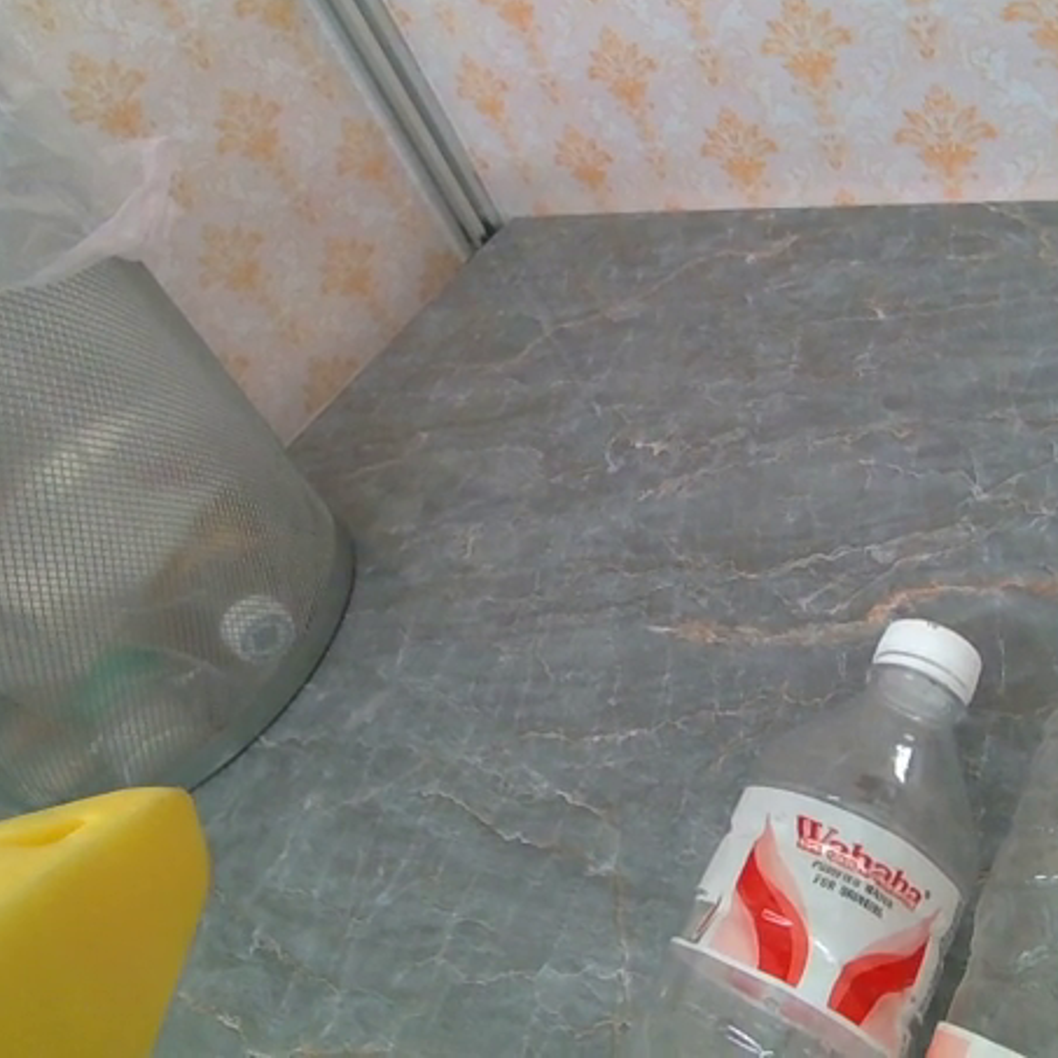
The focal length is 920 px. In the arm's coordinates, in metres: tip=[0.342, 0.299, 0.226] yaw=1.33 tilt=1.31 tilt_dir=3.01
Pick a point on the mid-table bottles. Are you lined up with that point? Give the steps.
Mid-table bottles: pixel (846, 886)
Spot straight below the gripper: below the image
Error right in the image: about -0.008 m
Error up in the image: about 0.057 m
Image right, in the arm's axes = (cos(yaw), sin(yaw)) = (cos(1.33), sin(1.33)) = (0.238, 0.971)
Image up, in the arm's axes = (-sin(yaw), cos(yaw)) = (-0.971, 0.238)
Move = error right * image right + error up * image up = -0.008 * (0.238, 0.971) + 0.057 * (-0.971, 0.238) = (-0.057, 0.006) m
Goal = tip + move = (0.342, 0.299) + (-0.057, 0.006) = (0.285, 0.305) m
Distance to move = sqrt((-0.057)^2 + 0.006^2) = 0.057 m
Lined up (within 0.02 m)? 0.057 >= 0.02, so no
